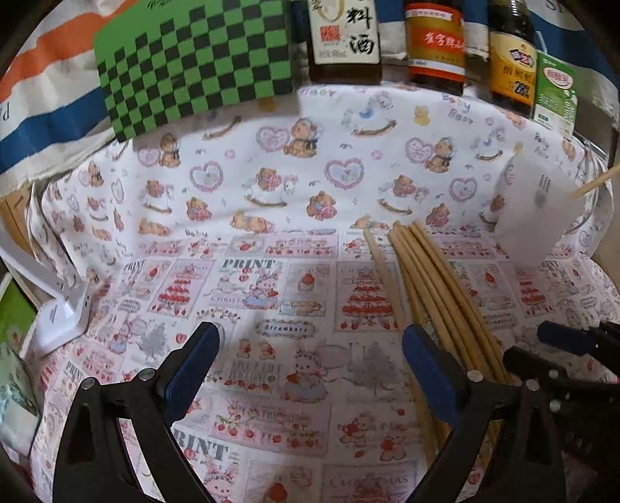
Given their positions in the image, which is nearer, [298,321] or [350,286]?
[298,321]

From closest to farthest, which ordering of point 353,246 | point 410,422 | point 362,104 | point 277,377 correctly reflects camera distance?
1. point 410,422
2. point 277,377
3. point 362,104
4. point 353,246

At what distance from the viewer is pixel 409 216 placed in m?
0.23

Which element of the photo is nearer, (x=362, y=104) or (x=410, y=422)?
(x=410, y=422)

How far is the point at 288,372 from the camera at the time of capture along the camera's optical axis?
5.56 inches

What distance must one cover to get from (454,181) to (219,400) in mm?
277

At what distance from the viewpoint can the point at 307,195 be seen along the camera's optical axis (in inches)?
8.82

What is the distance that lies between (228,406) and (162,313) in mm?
110

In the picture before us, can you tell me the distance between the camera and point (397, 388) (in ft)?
0.41

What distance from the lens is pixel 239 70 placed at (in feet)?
0.41

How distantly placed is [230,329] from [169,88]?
197mm

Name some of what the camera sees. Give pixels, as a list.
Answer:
- green carton [554,92]
- green checkered box [193,65]

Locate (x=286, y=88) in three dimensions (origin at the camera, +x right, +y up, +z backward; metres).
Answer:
(-0.015, 0.120, -0.137)

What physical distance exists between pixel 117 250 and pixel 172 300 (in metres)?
0.18

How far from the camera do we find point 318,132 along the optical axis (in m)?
0.18

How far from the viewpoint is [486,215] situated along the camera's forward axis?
0.22 metres

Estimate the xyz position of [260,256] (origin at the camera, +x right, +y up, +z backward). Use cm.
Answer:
(-4.7, 0.2, -22.7)

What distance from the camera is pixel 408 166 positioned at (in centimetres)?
19.6
